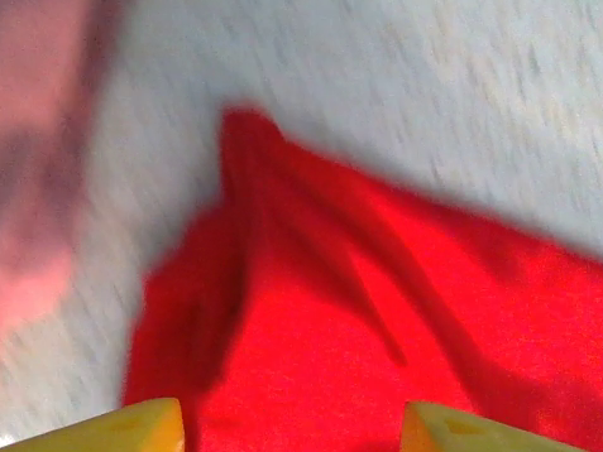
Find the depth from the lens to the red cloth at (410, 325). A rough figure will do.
~19 cm
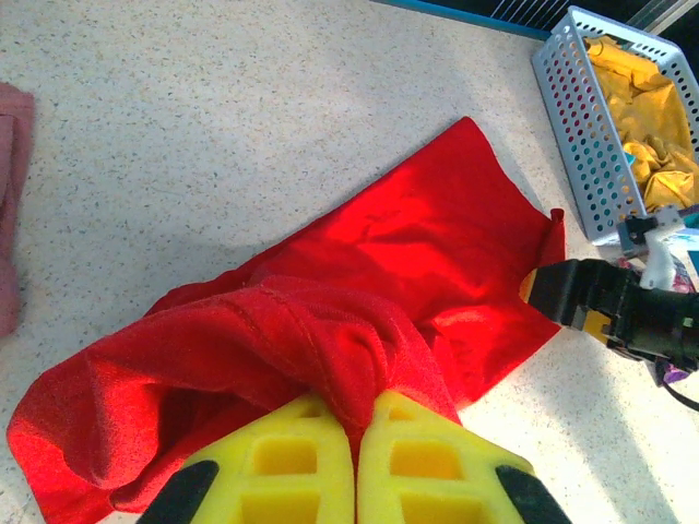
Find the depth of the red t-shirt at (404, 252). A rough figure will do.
~42 cm
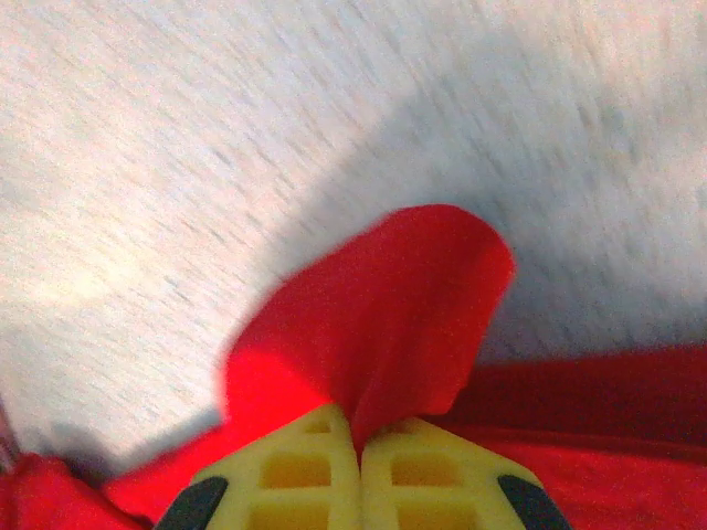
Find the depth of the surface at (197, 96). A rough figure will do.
~19 cm
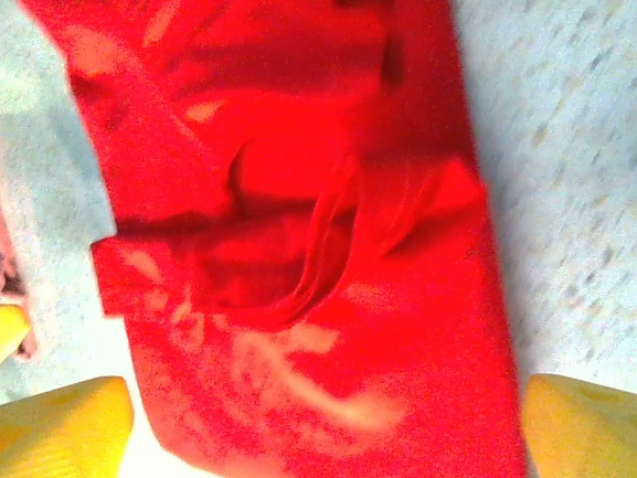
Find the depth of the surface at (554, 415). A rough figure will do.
~8 cm
